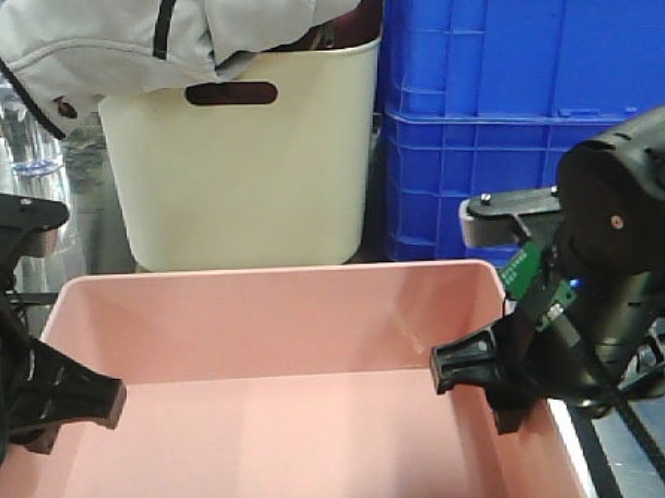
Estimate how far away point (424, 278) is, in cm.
56.3
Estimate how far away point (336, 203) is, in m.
0.678
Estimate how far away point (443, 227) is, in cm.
70.2
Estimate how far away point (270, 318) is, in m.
0.568
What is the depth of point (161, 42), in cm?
49.9
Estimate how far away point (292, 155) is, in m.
0.648
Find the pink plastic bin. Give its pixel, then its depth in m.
(248, 388), 0.583 m
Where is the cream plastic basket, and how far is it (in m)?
(263, 164), 0.649 m
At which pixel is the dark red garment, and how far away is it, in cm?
(361, 29), 63.8 cm
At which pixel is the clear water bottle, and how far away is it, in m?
(35, 161), 0.895 m
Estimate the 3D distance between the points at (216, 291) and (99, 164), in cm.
43.0
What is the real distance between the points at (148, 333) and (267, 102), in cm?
21.1
